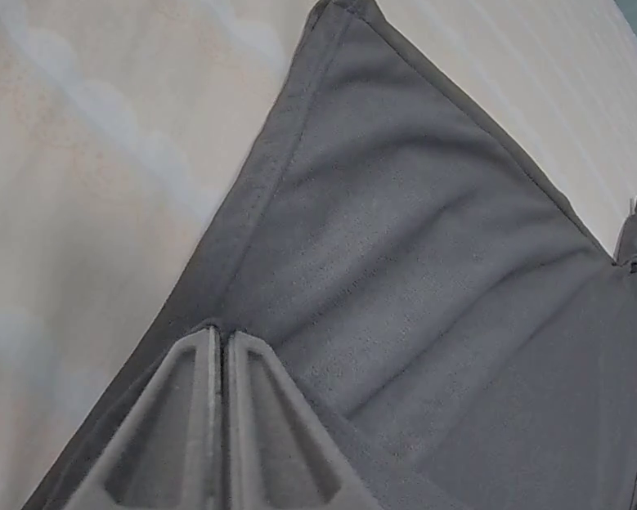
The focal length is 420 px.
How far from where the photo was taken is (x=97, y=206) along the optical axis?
0.417 feet

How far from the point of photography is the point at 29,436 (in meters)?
0.109

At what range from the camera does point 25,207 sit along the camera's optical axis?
0.366 feet

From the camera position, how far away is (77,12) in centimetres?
12.3

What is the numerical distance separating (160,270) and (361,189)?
0.097m

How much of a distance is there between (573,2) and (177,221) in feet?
2.571

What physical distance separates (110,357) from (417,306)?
13.5cm

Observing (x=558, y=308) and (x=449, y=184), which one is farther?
(x=558, y=308)

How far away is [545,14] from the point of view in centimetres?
46.6

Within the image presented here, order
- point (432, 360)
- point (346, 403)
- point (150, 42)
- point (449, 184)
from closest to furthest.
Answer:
point (150, 42) → point (346, 403) → point (432, 360) → point (449, 184)

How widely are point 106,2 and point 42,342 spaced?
12.8cm

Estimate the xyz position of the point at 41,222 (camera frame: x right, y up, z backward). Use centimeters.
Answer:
(-8.5, 0.6, -11.5)

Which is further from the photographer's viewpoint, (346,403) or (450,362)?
(450,362)

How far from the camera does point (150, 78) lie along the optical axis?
0.142 metres

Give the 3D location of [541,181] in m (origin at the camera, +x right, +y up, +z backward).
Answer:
(0.173, 0.047, -0.317)

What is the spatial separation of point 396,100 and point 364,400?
14.6 centimetres

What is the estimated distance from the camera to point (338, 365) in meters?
0.173

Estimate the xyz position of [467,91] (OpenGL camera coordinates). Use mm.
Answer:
(110, 109, -287)

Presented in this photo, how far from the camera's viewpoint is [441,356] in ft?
0.699

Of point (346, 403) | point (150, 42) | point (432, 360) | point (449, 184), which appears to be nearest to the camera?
point (150, 42)

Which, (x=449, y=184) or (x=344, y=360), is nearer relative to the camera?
(x=344, y=360)

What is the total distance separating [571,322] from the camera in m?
0.317

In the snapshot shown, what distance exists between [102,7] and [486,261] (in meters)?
0.235
